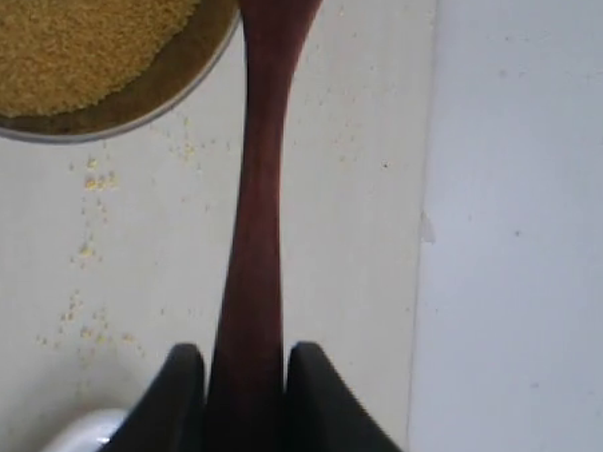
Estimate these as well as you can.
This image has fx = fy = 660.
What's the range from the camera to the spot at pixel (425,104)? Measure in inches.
17.1

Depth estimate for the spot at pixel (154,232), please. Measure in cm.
28.8

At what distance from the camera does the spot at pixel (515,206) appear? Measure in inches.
16.7

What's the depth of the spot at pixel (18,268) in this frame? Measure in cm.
24.2

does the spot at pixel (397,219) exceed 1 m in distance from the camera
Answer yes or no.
No.

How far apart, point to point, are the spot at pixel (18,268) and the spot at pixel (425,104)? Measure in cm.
28.5

